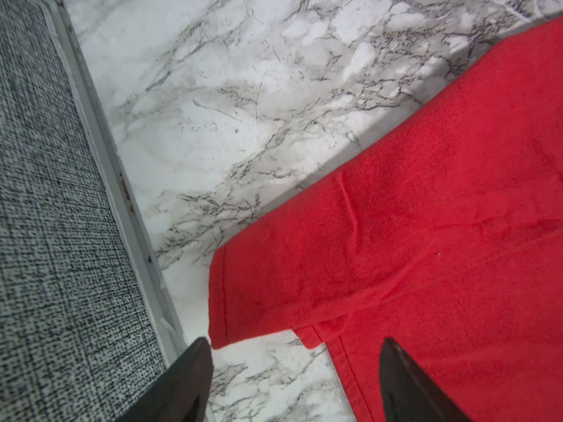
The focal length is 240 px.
**Does the photo show a red cloth?**
yes

